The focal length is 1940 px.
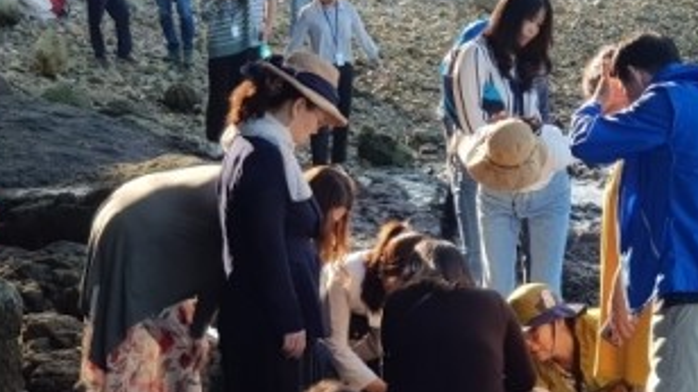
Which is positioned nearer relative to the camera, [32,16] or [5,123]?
[5,123]

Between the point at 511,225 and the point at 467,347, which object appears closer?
the point at 467,347

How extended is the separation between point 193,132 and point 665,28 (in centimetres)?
1138

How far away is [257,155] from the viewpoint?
5832 mm

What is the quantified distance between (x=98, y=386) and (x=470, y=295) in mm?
1374

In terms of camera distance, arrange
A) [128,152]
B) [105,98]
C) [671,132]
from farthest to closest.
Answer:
[105,98] > [128,152] > [671,132]

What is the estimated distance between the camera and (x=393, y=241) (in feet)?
20.2

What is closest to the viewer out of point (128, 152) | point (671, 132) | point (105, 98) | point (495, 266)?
point (671, 132)

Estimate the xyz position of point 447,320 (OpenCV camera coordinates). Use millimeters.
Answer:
(290, 366, 5691)

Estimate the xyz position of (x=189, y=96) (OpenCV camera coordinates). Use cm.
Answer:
(-124, -77, 1512)

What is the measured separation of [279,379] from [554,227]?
225 centimetres

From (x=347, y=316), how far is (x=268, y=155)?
0.83m

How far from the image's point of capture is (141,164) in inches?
388

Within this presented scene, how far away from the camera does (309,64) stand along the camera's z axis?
607 centimetres

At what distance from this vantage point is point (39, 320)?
7988mm

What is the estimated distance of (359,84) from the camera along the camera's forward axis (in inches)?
701

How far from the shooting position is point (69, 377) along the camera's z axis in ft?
24.8

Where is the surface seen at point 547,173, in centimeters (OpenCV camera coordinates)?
(78, -9, 763)

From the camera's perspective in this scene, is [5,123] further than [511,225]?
Yes

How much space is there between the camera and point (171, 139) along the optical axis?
41.7ft

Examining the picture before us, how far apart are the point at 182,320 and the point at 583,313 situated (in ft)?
4.53

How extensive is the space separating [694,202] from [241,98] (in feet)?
4.78

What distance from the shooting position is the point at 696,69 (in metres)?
5.53
